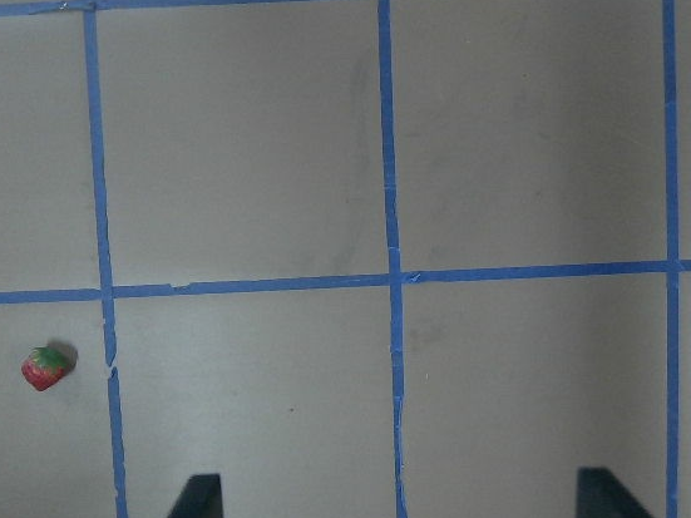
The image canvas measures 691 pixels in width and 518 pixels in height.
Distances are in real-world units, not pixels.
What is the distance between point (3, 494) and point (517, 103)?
1.806 ft

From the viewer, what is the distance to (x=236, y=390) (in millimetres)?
495

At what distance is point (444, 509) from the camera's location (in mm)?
500

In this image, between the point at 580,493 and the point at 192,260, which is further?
the point at 192,260

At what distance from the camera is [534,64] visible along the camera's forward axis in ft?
1.584

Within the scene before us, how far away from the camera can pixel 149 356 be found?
1.620 feet

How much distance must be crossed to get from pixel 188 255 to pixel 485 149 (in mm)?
263

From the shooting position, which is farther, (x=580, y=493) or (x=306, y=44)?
(x=306, y=44)

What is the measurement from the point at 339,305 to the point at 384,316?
0.130ft

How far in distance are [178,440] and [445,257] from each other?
27.7cm

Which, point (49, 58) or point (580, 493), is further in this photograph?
point (49, 58)

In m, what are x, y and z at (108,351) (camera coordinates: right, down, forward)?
(-0.201, 0.079, 0.493)

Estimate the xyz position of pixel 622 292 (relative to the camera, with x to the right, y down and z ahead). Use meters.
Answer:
(0.236, 0.029, 0.492)

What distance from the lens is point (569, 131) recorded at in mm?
486

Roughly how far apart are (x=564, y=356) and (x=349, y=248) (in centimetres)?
20.6

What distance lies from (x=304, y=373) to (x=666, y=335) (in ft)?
1.023

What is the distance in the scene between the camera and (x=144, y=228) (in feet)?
1.605

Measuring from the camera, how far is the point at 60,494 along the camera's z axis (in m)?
0.498

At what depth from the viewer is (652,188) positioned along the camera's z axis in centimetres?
48.8

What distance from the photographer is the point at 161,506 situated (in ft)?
1.640

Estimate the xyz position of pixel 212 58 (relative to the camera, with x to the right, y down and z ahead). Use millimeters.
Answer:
(-109, -164, 483)
